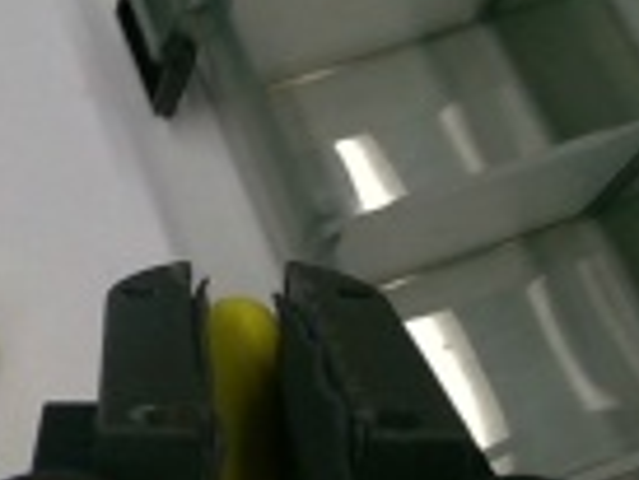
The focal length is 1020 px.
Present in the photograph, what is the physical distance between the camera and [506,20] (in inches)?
8.68

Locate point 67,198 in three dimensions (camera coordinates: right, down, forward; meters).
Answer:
(-0.052, -0.009, 0.202)

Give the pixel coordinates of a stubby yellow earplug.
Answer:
[244, 412]

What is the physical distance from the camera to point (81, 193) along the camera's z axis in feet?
0.667

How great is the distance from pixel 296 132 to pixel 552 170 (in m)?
0.057

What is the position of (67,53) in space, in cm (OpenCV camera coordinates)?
(-5.5, -4.0, 21.5)

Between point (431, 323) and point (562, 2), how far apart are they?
0.064 meters

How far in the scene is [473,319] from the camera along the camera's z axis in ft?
0.668

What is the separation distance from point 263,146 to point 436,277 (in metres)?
0.052

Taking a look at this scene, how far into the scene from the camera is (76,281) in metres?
0.196

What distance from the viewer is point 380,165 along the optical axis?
213mm

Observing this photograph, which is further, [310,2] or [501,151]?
[501,151]

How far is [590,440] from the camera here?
0.198 meters

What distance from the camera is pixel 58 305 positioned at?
19.4 cm

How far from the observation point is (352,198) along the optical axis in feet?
0.688

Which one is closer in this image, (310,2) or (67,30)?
(310,2)

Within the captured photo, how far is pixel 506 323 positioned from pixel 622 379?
2.3 cm
